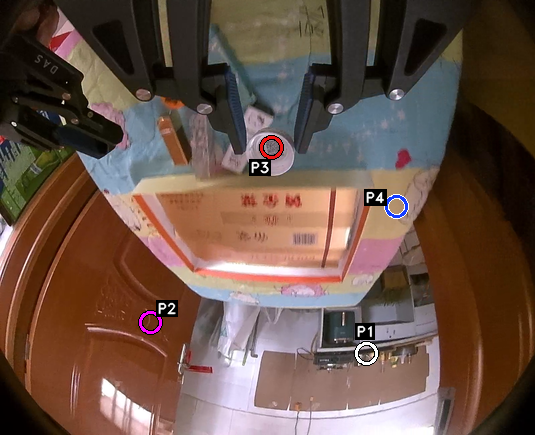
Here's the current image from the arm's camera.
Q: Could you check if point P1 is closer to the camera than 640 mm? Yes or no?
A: No
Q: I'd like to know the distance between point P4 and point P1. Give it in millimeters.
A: Approx. 1617 mm
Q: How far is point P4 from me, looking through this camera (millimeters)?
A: Approx. 231 mm
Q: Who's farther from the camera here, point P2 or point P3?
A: Point P2
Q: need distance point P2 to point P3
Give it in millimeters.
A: Approx. 898 mm
